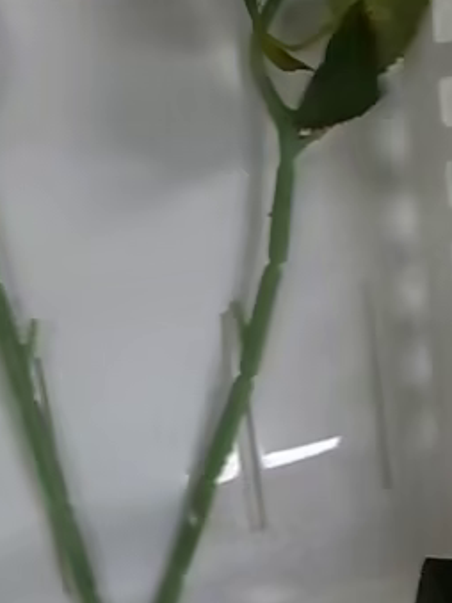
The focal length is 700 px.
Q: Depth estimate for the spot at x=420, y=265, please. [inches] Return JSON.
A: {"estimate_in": 9.2}
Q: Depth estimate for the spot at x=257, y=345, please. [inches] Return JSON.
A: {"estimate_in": 8.5}
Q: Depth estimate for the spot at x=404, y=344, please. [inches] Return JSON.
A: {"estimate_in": 9.4}
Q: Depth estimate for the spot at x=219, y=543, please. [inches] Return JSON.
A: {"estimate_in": 8.9}
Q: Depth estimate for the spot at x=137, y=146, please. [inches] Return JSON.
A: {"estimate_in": 7.5}
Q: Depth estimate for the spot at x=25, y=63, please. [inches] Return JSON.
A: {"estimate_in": 6.9}
